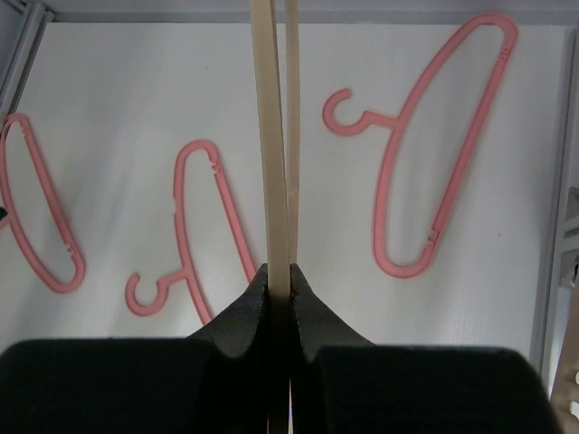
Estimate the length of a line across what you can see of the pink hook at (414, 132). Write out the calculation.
True size ≈ 22.7 cm
Edge pixels: (327, 99), (470, 154)
Size in the image = √((470 − 327)² + (154 − 99)²) = 153 px
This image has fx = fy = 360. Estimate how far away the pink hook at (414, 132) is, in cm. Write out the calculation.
Depth = focal length × true size ÷ size in the image = 360 × 22.7 ÷ 153 = 53.4 cm
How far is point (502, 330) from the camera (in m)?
0.44
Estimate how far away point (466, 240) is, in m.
0.47
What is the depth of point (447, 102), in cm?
51.5
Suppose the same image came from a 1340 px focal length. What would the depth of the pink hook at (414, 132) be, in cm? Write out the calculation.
Depth = focal length × true size ÷ size in the image = 1340 × 22.7 ÷ 153 = 198.8 cm
